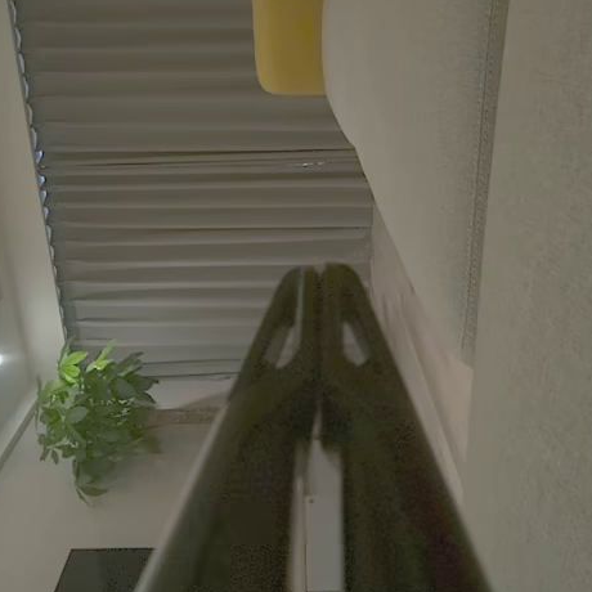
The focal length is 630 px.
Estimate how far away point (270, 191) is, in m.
3.879
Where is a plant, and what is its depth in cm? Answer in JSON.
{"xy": [92, 400], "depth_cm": 339.9}
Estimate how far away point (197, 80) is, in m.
3.630
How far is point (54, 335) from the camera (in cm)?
416.3
